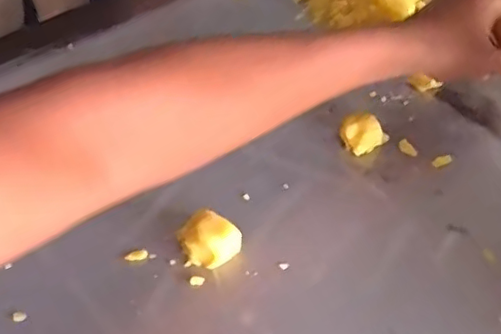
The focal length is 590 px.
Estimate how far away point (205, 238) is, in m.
0.373
